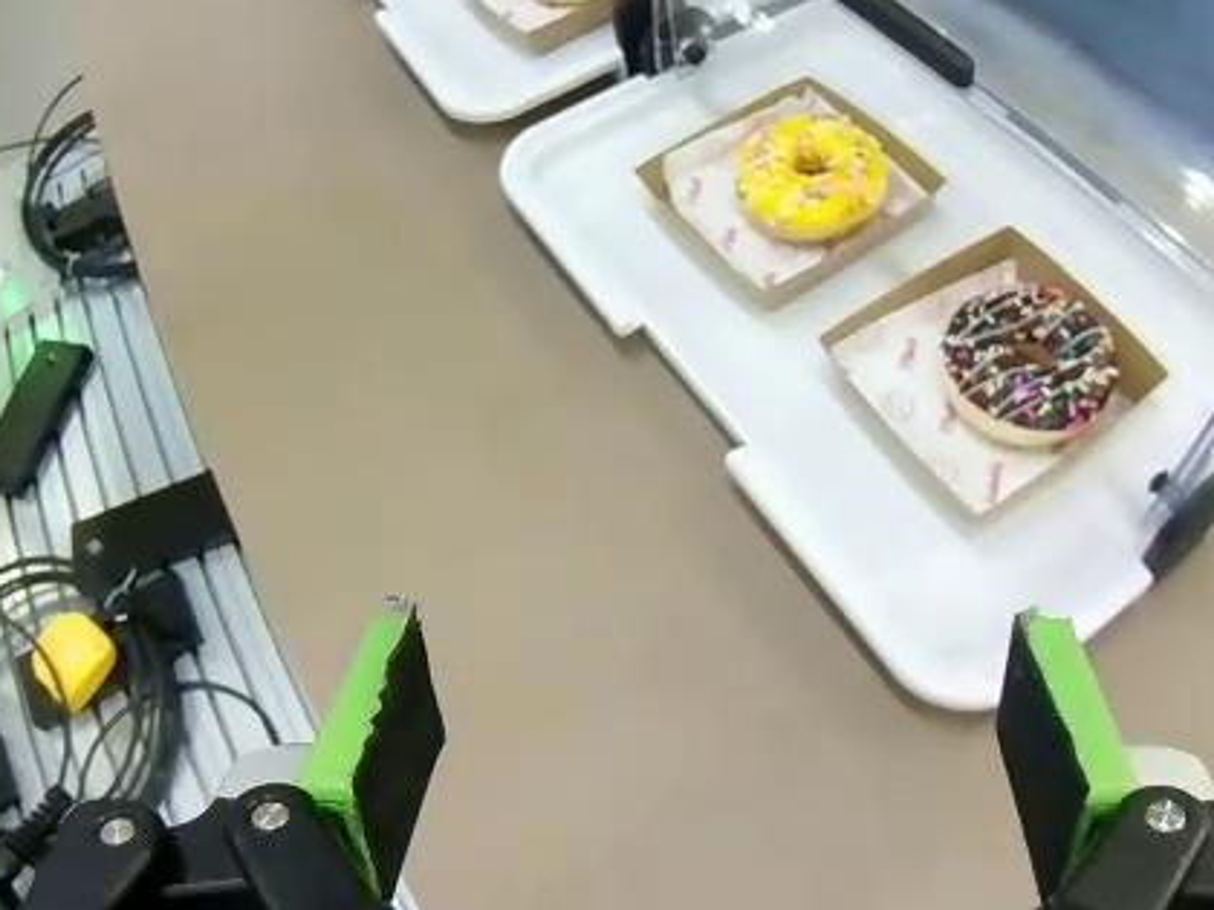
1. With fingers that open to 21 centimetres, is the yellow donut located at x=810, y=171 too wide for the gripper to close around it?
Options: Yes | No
No
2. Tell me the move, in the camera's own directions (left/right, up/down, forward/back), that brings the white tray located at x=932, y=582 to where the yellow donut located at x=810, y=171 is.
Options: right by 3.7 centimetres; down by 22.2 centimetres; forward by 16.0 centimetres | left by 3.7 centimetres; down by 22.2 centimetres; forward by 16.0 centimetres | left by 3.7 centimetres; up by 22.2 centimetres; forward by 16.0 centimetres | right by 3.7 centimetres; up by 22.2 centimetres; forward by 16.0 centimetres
left by 3.7 centimetres; up by 22.2 centimetres; forward by 16.0 centimetres
